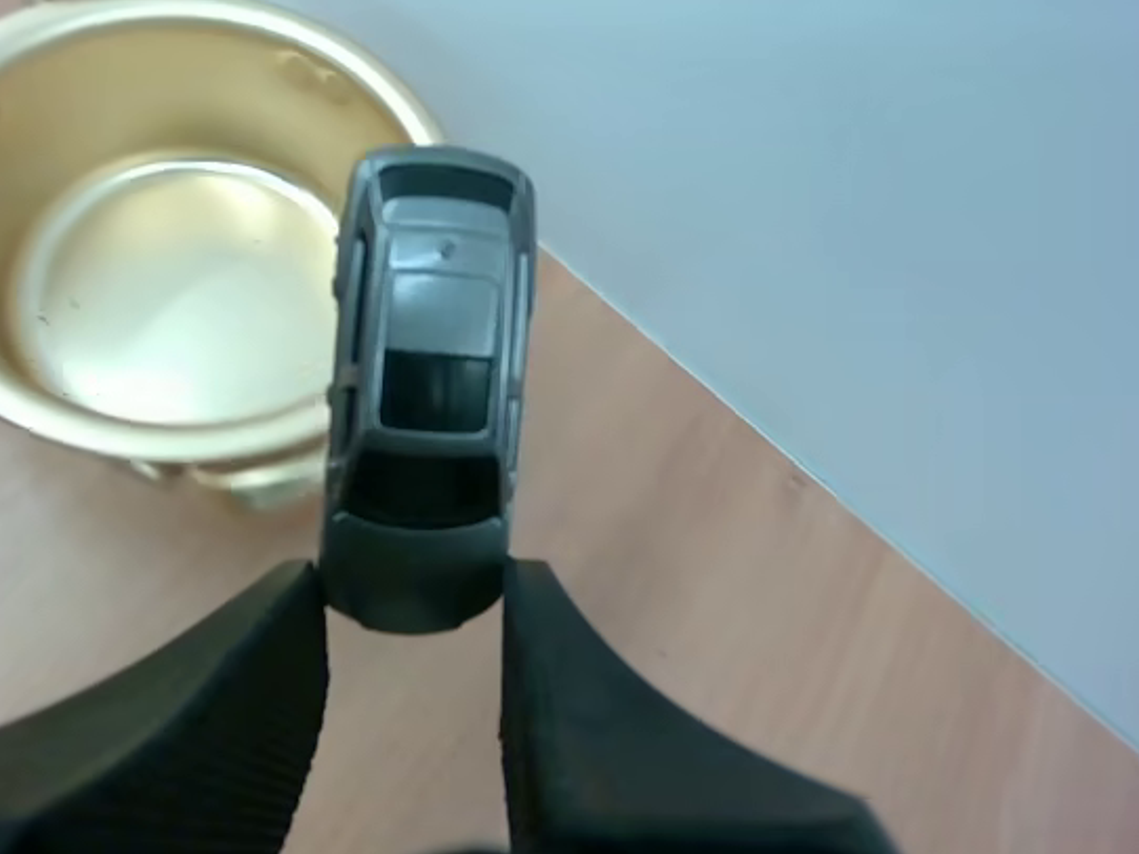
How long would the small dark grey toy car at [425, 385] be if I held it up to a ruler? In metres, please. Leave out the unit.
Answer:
0.066
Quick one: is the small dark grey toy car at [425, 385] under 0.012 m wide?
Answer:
No.
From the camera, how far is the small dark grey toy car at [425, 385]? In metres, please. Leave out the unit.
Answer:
0.106
